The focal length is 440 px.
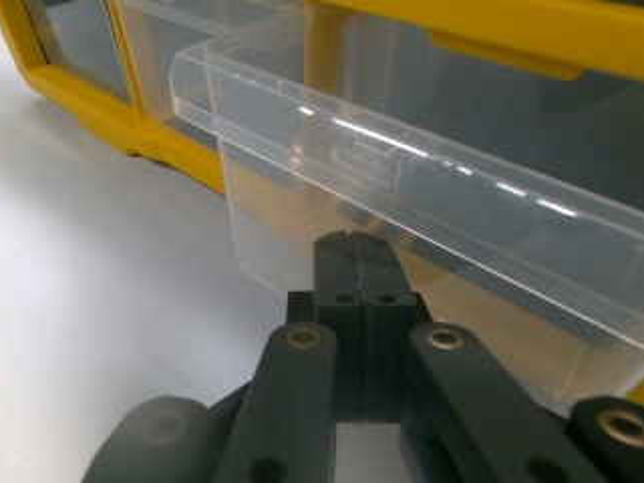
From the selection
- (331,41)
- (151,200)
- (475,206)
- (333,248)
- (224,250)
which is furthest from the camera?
(151,200)

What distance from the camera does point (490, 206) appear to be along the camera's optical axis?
6.7cm

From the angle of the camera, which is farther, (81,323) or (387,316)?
(81,323)

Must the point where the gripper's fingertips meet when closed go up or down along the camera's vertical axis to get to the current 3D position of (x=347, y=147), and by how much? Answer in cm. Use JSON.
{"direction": "up", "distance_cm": 2.3}

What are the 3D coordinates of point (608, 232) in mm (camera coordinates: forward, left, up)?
(59, -38, 1)

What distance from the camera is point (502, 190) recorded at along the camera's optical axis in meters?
0.065

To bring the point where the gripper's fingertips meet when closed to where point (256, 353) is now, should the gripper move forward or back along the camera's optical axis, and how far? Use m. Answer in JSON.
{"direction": "forward", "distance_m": 0.052}

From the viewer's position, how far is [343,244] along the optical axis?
9.8cm

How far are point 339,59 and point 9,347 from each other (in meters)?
0.163

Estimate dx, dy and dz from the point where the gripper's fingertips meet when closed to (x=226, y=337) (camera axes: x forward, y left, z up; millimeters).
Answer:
(57, 43, -31)

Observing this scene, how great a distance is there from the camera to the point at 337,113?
76mm

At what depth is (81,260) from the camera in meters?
0.197

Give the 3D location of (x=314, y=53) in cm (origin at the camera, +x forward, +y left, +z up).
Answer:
(13.7, 0.2, 5.9)

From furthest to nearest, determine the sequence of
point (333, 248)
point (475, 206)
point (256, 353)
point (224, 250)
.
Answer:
point (224, 250)
point (256, 353)
point (333, 248)
point (475, 206)

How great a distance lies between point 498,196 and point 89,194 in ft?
0.740

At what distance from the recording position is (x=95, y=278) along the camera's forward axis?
0.622 feet

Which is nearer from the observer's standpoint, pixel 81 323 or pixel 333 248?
pixel 333 248

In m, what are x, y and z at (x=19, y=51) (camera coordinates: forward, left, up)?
(0.283, 0.201, 0.126)

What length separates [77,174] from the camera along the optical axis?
244mm

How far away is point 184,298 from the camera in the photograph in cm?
18.3

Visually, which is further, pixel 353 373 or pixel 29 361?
pixel 29 361

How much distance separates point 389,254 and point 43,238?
186 mm

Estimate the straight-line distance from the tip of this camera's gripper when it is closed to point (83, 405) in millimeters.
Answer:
108

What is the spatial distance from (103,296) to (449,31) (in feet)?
0.534

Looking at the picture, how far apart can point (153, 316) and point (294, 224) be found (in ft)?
0.281

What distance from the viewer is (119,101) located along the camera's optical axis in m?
0.254
